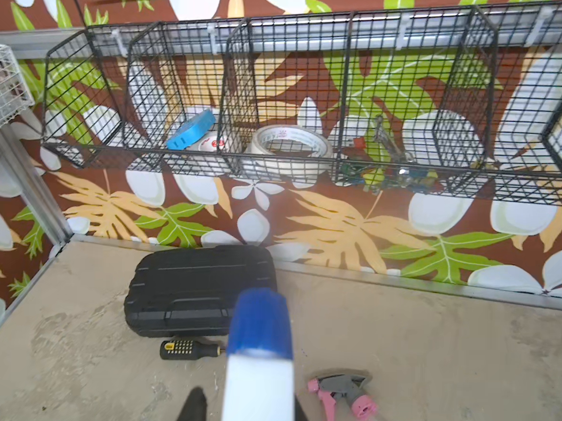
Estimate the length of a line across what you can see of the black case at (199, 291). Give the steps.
Actual size ≈ 14.1 cm
Edge pixels: (197, 249), (202, 335)
Size in pixels = √((202 − 197)² + (335 − 249)²) = 86 px
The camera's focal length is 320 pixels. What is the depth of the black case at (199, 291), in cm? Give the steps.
Distance = focal length × actual size ÷ size in pixels = 320 × 14.1 ÷ 86 = 52.5 cm
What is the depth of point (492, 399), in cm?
43.0
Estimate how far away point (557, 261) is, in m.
0.498
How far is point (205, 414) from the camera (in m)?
0.094
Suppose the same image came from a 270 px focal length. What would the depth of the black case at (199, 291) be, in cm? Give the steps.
Distance = focal length × actual size ÷ size in pixels = 270 × 14.1 ÷ 86 = 44.3 cm
